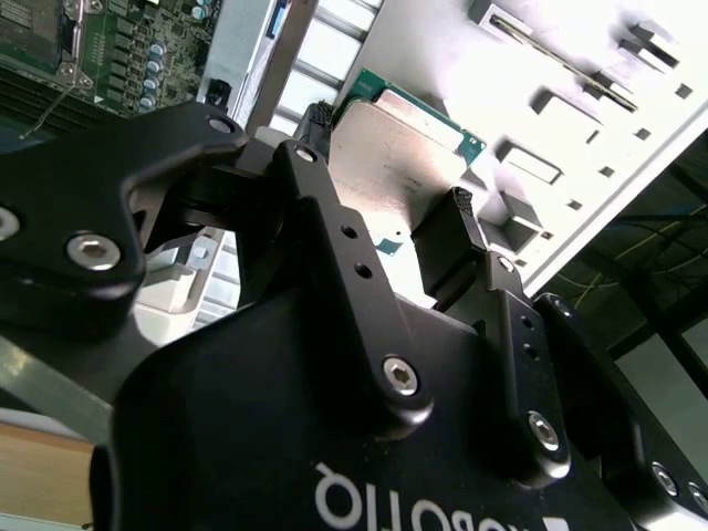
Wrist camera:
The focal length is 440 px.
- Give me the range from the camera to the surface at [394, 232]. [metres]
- From the lens, the surface at [394, 232] is about 0.167 m away.
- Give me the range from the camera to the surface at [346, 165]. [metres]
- From the lens, the surface at [346, 165] is about 0.149 m away.
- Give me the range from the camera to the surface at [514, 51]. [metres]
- From the lens, the surface at [514, 51] is about 0.326 m away.
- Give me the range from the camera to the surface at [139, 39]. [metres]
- From the lens, the surface at [139, 39] is about 0.307 m away.
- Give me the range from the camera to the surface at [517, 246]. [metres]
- From the lens, the surface at [517, 246] is about 0.402 m away.
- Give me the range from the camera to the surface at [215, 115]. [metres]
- From the lens, the surface at [215, 115] is about 0.109 m away.
